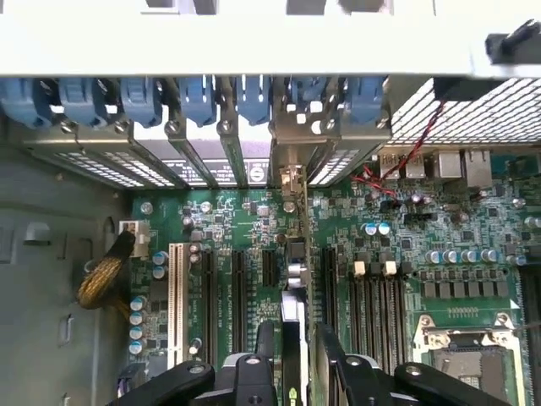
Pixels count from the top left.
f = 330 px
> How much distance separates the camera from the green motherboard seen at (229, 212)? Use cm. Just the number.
23.7
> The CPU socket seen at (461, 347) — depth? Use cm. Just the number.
22.8
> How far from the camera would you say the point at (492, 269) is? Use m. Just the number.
0.236
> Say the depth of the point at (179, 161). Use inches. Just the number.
6.6
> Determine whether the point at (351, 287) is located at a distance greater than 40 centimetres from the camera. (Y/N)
N
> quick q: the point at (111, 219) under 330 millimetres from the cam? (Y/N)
Y
